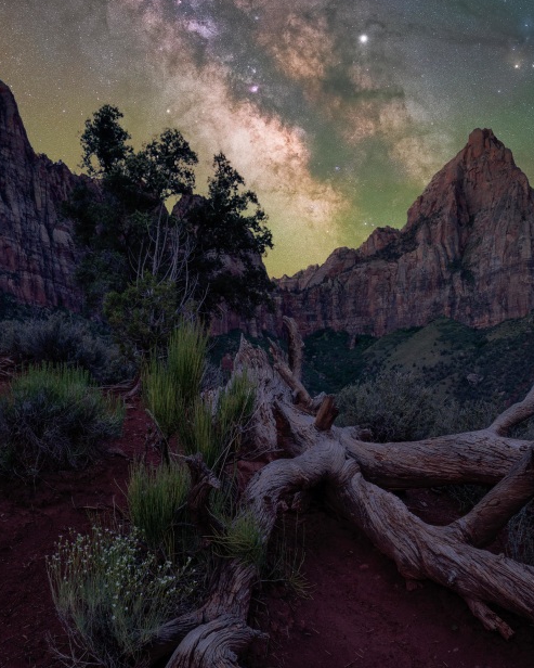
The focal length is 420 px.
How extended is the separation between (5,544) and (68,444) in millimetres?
1180

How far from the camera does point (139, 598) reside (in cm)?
237

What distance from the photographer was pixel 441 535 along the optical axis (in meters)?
3.53

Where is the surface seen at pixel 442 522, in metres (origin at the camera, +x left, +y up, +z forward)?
(-2.01, -2.14, 4.71)

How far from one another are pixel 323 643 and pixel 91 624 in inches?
62.1

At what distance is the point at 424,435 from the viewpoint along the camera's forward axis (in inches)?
278

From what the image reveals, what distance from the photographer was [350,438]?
5.65m

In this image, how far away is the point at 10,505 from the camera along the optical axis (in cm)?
396

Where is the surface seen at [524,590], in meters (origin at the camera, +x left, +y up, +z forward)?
(-1.82, -1.80, 2.90)

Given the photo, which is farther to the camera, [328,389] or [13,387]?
[328,389]

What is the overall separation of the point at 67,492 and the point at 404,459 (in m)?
3.66

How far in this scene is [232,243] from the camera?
16053 millimetres

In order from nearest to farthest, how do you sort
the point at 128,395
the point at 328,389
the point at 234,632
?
the point at 234,632, the point at 128,395, the point at 328,389

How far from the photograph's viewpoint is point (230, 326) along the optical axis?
72891 mm

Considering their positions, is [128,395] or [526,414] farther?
[128,395]

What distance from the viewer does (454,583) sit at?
3.22m

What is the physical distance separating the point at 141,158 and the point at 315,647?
15601 millimetres

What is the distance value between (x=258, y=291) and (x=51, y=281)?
62988 millimetres

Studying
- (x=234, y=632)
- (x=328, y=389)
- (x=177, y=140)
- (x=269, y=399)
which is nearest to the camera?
(x=234, y=632)

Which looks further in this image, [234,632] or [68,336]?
[68,336]

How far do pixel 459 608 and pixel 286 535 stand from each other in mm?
1623

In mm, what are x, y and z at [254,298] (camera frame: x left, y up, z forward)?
(483, 1445, 16826)

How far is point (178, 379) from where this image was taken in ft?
12.6
